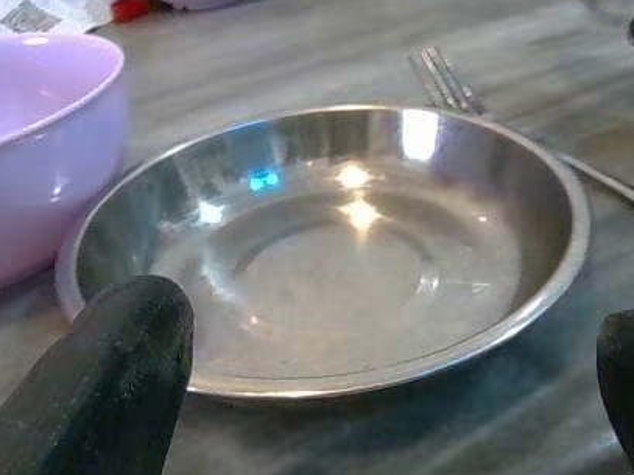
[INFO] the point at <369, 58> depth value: 41.3cm
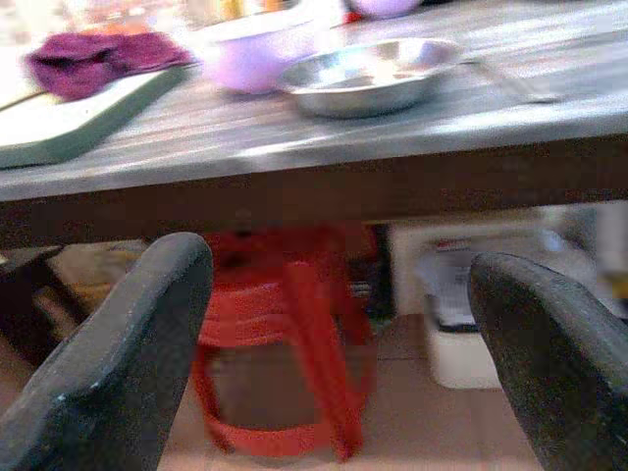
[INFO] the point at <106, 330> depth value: 6.2cm
